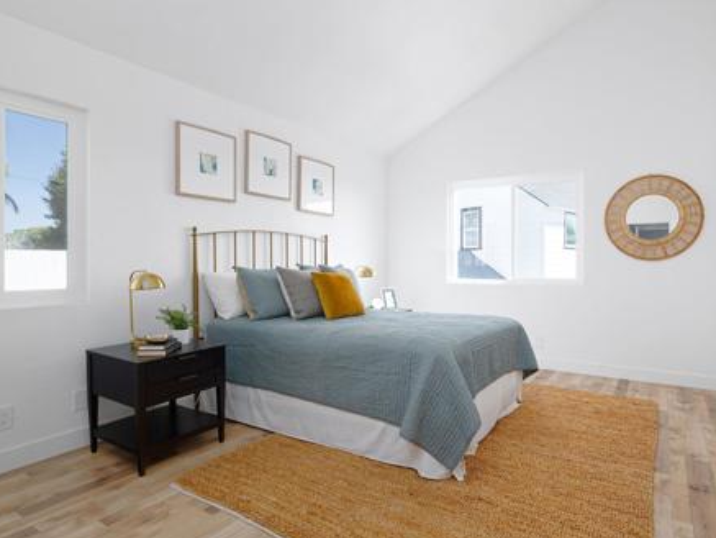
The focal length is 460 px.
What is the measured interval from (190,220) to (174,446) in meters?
1.54

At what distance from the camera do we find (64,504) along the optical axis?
6.88 ft

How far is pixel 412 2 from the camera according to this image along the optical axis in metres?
3.34

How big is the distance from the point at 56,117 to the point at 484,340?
2802 millimetres

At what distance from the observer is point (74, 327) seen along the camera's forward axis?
2.72 meters

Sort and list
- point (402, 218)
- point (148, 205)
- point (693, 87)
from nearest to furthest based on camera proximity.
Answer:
point (148, 205)
point (693, 87)
point (402, 218)

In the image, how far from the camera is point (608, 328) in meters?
4.15

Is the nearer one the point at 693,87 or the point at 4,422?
the point at 4,422

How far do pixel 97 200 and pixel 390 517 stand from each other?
2415 mm

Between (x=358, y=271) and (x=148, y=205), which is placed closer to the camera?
(x=148, y=205)

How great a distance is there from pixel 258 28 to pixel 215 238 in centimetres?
151

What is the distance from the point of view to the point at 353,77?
156 inches

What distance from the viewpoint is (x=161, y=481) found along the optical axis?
2292 mm

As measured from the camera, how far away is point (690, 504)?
1972mm

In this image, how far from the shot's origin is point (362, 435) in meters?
2.50

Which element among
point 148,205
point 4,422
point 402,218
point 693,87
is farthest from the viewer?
point 402,218

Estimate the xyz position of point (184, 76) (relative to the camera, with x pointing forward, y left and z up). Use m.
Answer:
(3.25, 1.21, 1.35)

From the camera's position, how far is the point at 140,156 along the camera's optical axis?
9.98ft

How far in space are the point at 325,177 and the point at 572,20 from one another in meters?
2.81

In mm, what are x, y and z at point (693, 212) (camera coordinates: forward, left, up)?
(3755, -2867, 483)

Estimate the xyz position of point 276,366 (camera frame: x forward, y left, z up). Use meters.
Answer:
(2.82, 0.49, -0.60)

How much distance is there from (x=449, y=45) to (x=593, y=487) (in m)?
3.54

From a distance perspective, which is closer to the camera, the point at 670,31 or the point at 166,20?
the point at 166,20
